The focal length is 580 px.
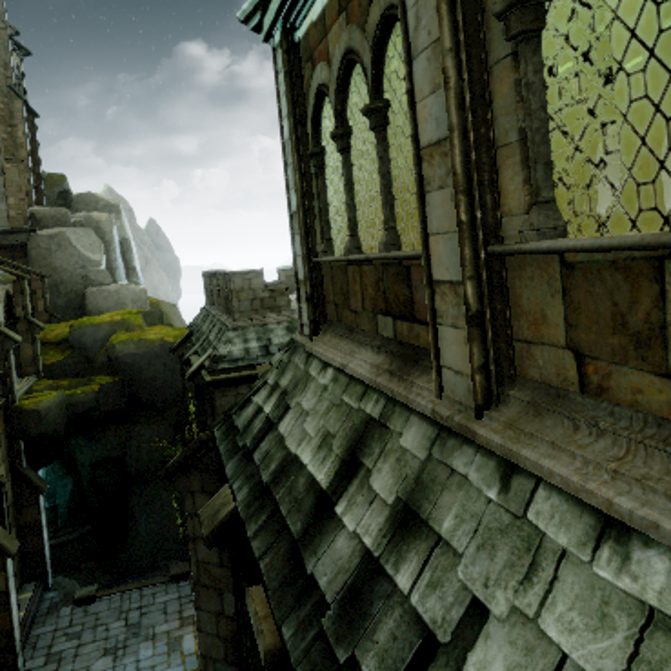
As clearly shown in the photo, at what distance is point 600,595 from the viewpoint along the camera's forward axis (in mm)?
2291

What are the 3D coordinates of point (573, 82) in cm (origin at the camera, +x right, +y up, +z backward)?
(122, 130, -283)

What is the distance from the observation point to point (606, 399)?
2.68 meters

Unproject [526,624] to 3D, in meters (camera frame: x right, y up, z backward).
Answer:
(0.78, -1.16, -2.54)

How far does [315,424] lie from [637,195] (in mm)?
5918

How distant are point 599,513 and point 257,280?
20.8m

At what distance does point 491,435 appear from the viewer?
10.6ft

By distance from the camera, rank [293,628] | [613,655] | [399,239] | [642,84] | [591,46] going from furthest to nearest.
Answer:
1. [642,84]
2. [591,46]
3. [399,239]
4. [293,628]
5. [613,655]

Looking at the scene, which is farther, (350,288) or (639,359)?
(350,288)

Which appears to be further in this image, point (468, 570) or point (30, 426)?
point (30, 426)

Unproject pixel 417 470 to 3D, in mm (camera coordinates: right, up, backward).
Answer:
(511, -811, -3753)

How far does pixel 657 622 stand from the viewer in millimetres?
2078

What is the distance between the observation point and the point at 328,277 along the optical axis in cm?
668

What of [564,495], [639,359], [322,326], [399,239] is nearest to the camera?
[639,359]

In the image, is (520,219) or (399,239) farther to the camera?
(399,239)

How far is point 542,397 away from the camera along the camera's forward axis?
3.09 m

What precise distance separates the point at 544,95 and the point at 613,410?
155 cm

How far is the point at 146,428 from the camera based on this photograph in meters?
32.6

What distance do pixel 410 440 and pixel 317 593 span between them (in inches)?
44.6

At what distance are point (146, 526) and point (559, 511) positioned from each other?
32726 mm

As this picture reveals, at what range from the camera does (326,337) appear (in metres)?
6.77

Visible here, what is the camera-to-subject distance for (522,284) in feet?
10.3

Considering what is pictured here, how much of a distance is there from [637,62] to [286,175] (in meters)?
5.67
